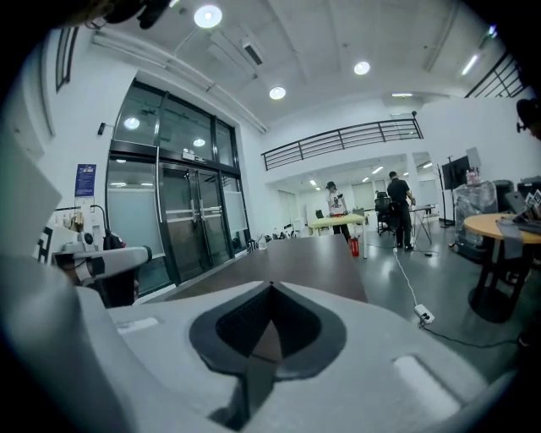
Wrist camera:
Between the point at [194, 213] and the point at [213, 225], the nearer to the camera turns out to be the point at [194, 213].
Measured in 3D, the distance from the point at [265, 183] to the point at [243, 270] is four hundred forty-one centimetres.
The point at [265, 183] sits four hundred eighty-five centimetres from the camera.
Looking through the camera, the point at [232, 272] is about seventy-one centimetres away.
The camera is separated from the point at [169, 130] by two hundred ten centimetres.
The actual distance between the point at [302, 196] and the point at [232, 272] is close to eight hundred nine centimetres.
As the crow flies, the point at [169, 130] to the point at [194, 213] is two hundred three centimetres.
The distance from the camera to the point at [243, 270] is seventy-four centimetres.
